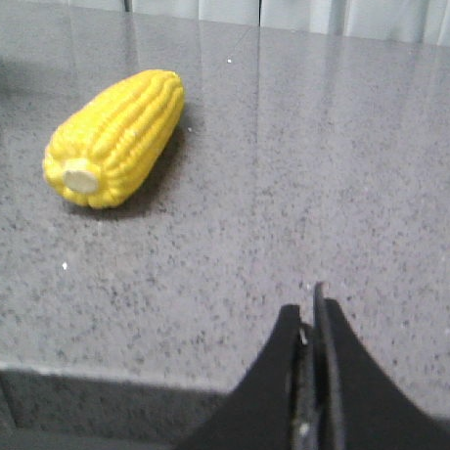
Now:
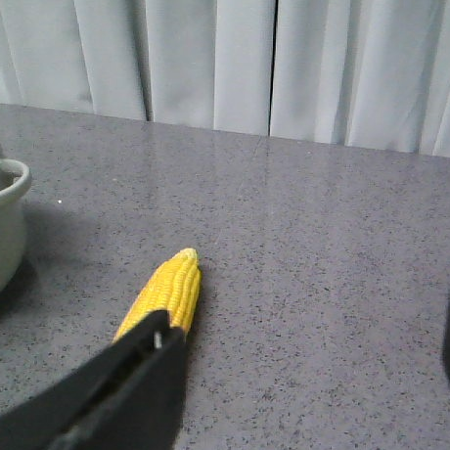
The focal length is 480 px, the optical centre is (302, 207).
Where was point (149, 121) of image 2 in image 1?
[128, 12]
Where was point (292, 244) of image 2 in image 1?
[289, 94]
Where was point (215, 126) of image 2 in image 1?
[201, 17]
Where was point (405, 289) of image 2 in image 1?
[418, 127]
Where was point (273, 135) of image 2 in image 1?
[264, 25]
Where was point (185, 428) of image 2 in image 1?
[168, 212]
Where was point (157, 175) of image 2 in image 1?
[137, 44]
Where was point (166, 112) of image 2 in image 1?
[147, 2]
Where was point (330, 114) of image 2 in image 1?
[326, 0]
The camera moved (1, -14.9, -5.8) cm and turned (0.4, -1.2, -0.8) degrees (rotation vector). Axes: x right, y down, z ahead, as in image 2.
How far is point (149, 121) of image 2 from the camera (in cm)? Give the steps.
In image 1: (128, 12)
Lens distortion: small
Without the rotation = (128, 12) rotated by (-0.4, 1.2, 0.8) degrees = (142, 15)
Shift in y = 15 − 121 = -106 px
Pixels from centre = 15 − 207 = -192 px
Depth = (focal length × move down − pixels from centre × move ahead) ÷ shift = (480 × (-14.9) − (-192) × (-5.8)) ÷ (-106) = (-7152 − 1113.6) ÷ (-106) = -8265.6 ÷ (-106) = 78.0 cm
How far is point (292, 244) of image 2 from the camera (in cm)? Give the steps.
In image 1: (289, 94)
Lens distortion: small
Without the rotation = (289, 94) rotated by (-0.4, 1.2, 0.8) degrees = (301, 97)
Shift in y = 97 − 244 = -147 px
Pixels from centre = 97 − 207 = -110 px
Depth = (focal length × move down − pixels from centre × move ahead) ÷ shift = (480 × (-14.9) − (-110) × (-5.8)) ÷ (-147) = (-7152 − 638) ÷ (-147) = -7790 ÷ (-147) = 53.0 cm
